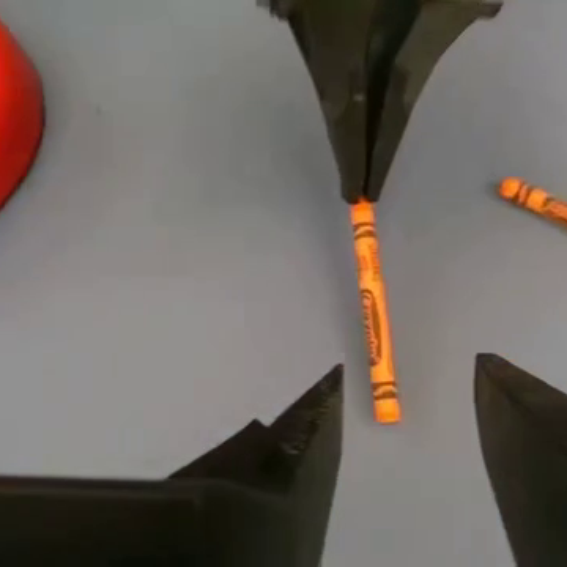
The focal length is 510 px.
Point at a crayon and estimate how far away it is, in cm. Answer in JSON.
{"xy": [374, 312], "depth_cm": 18.5}
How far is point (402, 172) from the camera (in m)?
0.23
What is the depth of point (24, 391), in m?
0.18
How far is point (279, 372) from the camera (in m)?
0.19
